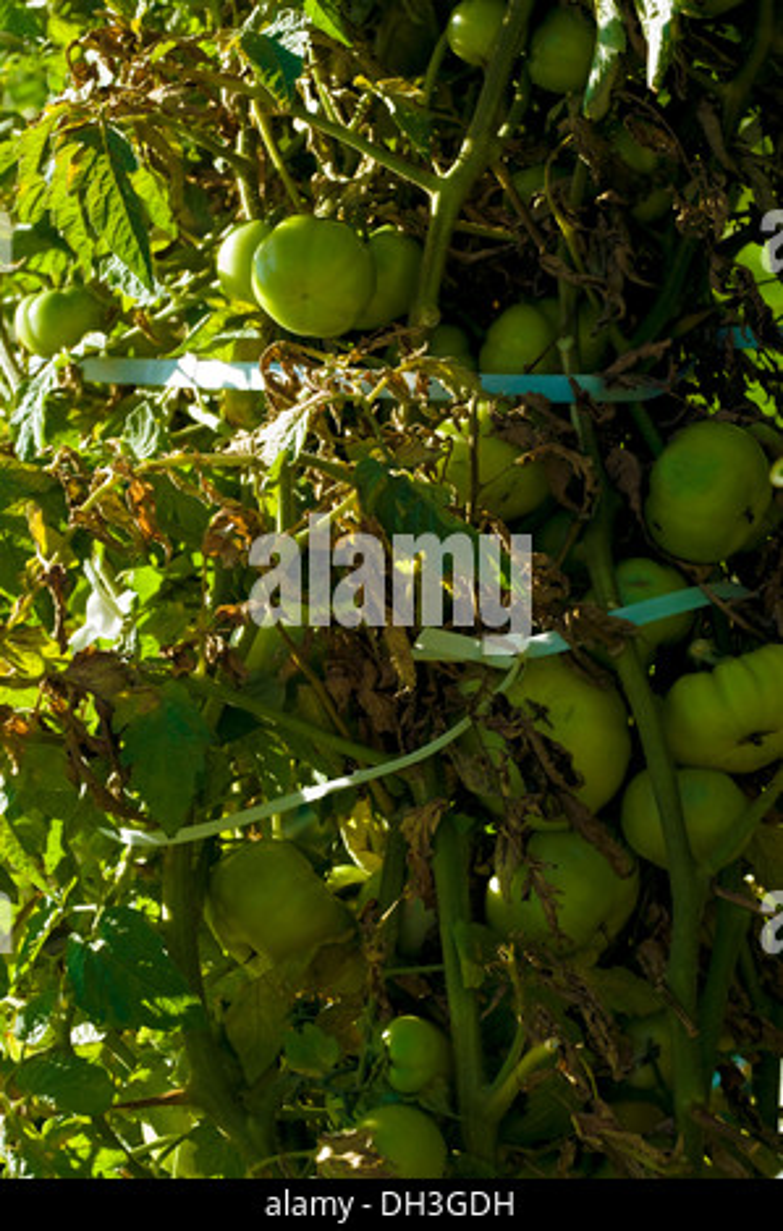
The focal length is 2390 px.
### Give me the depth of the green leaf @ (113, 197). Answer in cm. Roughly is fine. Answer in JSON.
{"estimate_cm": 117}

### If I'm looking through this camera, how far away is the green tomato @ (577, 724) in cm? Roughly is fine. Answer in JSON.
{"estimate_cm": 117}

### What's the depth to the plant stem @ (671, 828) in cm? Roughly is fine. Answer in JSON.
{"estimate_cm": 115}

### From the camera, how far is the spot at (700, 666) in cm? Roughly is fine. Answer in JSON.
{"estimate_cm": 121}

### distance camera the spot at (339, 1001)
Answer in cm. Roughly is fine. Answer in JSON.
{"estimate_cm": 123}

